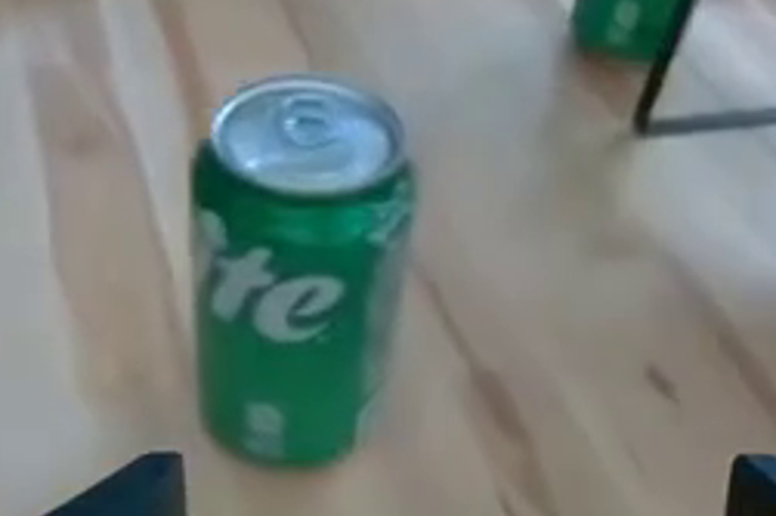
<question>How wide must the gripper open to fit around the green can at (304, 183)?
[A] 6 cm [B] 4 cm</question>
<answer>A</answer>
<question>how long the green can at (304, 183) in real life
[A] 31 cm [B] 8 cm [C] 20 cm [D] 12 cm</question>
<answer>D</answer>
<question>What depth would a depth sensor at the camera report for the green can at (304, 183)?
[A] 43 cm [B] 16 cm [C] 26 cm</question>
<answer>C</answer>
